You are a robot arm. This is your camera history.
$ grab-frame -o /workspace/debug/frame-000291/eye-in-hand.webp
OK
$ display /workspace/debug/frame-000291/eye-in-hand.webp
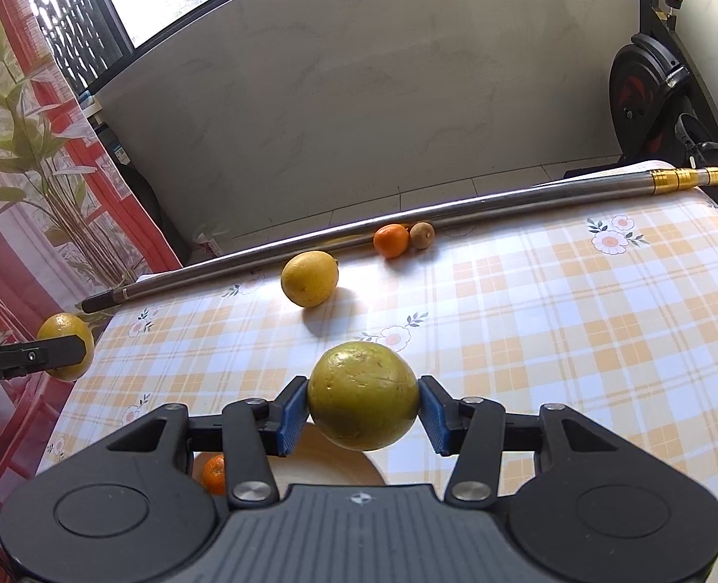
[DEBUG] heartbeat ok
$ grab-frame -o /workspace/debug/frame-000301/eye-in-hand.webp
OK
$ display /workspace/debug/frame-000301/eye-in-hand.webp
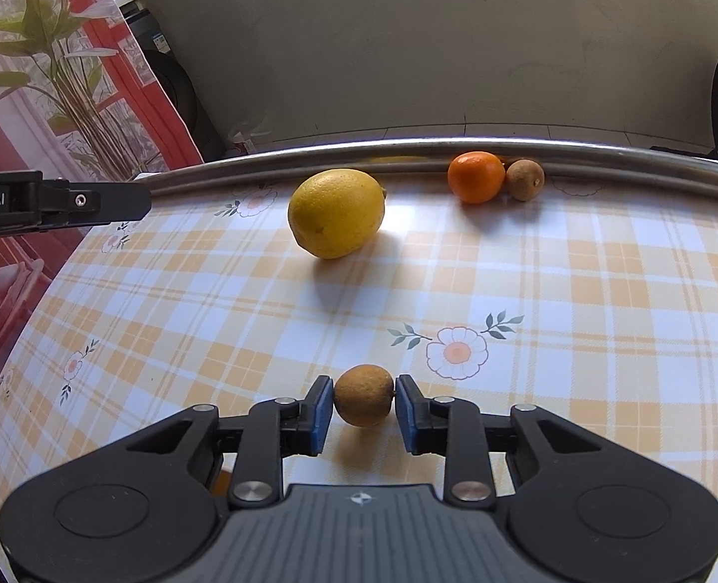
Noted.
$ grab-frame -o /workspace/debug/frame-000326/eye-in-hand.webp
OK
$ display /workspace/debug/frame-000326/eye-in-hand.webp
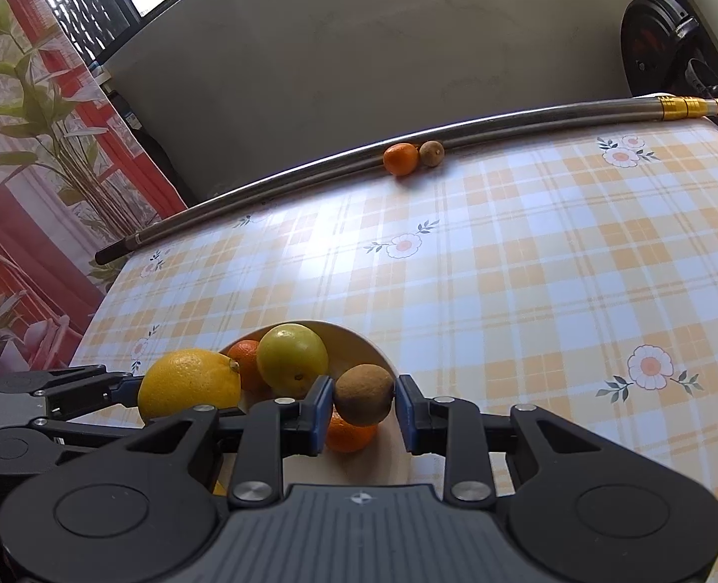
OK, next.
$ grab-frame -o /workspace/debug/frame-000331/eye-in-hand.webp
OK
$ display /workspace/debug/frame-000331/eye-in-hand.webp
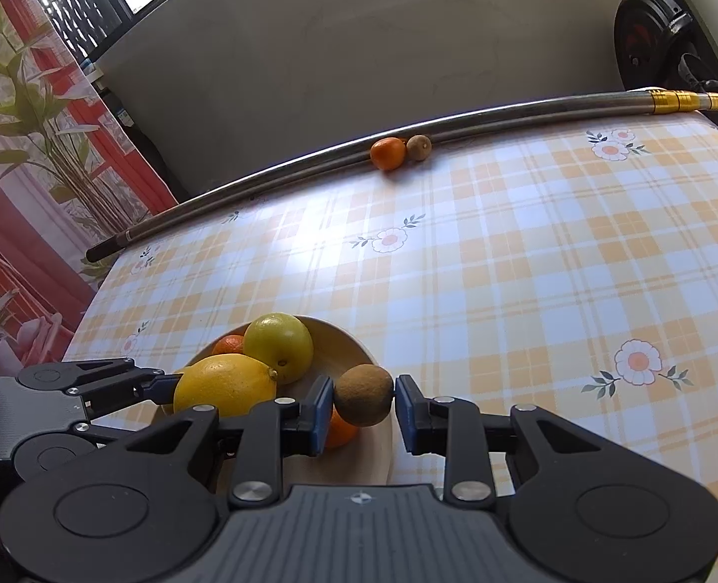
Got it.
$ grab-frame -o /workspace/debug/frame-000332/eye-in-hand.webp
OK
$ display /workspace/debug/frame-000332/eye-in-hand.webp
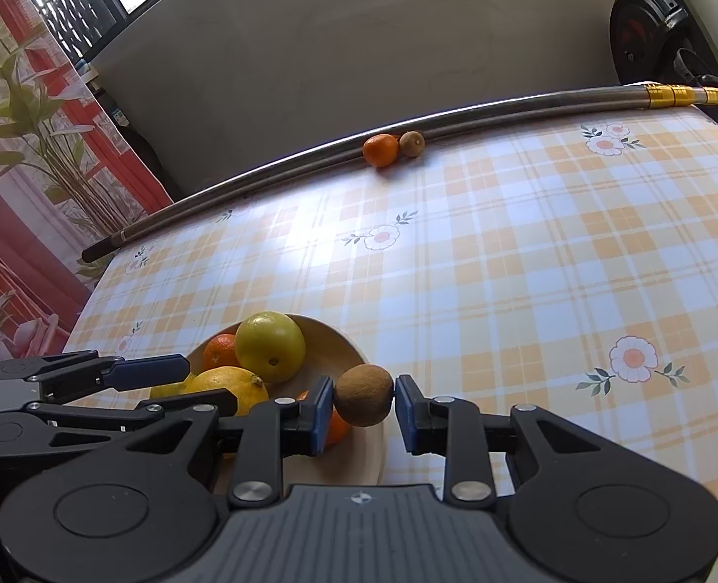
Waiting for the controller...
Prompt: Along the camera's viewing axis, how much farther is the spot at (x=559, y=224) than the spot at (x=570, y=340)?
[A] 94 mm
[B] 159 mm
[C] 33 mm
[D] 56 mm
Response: [D] 56 mm

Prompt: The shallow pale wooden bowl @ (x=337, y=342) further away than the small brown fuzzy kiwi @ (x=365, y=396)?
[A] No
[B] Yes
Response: [B] Yes

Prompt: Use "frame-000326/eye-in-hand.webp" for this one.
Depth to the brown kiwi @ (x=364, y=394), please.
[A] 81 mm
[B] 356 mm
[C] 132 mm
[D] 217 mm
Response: [C] 132 mm

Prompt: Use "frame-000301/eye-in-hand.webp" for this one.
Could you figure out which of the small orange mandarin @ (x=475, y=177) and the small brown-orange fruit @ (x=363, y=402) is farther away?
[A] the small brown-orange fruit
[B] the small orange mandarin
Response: [B] the small orange mandarin

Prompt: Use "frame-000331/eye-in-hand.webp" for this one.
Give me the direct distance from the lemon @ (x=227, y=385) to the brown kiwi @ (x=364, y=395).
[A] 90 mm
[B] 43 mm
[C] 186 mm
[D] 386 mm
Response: [A] 90 mm

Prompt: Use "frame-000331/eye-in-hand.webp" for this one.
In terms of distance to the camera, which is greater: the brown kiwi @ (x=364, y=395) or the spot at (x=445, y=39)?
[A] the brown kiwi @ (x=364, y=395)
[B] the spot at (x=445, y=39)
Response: [B] the spot at (x=445, y=39)

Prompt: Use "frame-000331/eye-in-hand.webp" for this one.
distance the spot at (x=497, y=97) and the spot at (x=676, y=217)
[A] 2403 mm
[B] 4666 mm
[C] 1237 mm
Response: [C] 1237 mm

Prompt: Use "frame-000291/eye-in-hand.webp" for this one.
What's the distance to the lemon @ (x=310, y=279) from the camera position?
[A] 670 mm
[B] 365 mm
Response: [B] 365 mm

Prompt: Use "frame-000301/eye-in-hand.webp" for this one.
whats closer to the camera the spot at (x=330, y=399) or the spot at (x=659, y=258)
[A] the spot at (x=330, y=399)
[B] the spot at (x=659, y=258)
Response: [A] the spot at (x=330, y=399)

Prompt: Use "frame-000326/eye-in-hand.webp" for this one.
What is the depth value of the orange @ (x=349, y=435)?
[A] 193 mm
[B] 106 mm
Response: [A] 193 mm

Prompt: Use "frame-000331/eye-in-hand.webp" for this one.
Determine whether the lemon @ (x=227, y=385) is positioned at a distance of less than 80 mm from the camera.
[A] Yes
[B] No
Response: [B] No

